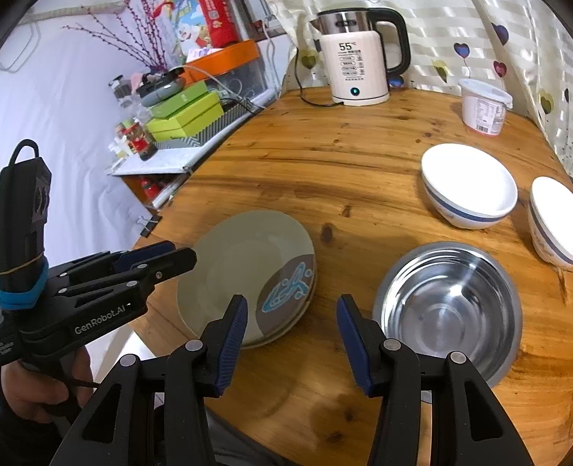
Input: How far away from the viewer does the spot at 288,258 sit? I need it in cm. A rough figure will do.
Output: 21 cm
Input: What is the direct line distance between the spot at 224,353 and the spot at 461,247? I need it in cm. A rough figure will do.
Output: 19 cm
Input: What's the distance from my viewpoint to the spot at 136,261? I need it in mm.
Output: 166 mm
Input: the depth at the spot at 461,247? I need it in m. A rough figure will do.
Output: 0.15 m
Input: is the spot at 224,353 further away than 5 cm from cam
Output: yes
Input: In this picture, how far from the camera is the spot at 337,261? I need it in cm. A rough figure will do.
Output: 23 cm
